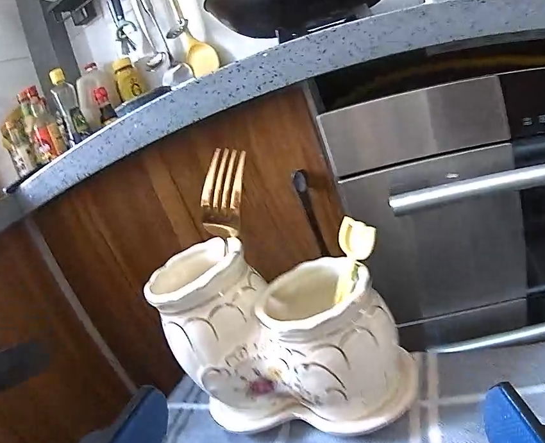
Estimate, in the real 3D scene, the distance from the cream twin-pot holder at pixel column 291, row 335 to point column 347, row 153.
246 mm.
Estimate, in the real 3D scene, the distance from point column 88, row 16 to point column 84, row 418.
1038 mm.
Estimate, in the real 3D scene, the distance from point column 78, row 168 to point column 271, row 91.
270 mm.
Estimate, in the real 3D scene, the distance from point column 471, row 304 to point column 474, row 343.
52 mm.
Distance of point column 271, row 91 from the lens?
393 mm.
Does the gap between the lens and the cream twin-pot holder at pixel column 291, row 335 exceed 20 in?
Nope.
